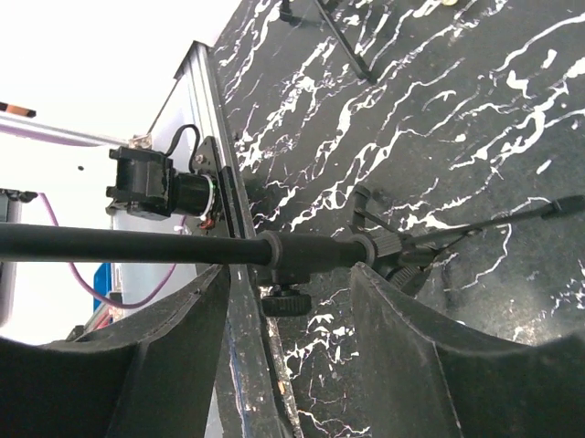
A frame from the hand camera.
Which of the spot at 492,201 and the spot at 420,121 is at the front, depth-wise?
The spot at 492,201
How far off is the spot at 98,170 from whoever took this picture?
Approx. 0.416m
depth of the spot at 314,328
Approx. 0.355m
Estimate the extra distance from the camera to the spot at 486,72 compared with the spot at 175,237.
Approx. 0.131m
In this picture, how far from the camera is the spot at 367,323?
Approx. 0.116m
